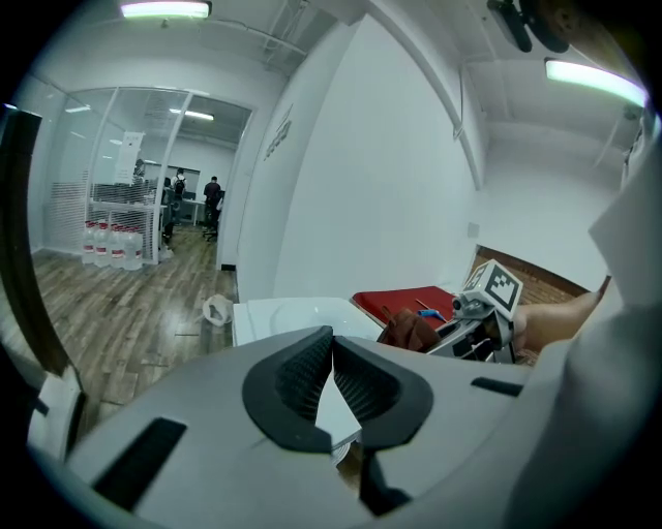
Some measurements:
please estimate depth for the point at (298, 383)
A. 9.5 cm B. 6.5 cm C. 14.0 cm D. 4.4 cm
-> B
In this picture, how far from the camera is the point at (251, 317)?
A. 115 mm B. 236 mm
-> B
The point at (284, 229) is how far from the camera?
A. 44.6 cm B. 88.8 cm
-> A
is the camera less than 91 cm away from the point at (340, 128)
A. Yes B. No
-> A
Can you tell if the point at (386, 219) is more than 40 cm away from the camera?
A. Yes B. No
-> A
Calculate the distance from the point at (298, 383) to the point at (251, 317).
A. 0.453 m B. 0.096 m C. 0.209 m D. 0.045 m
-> C
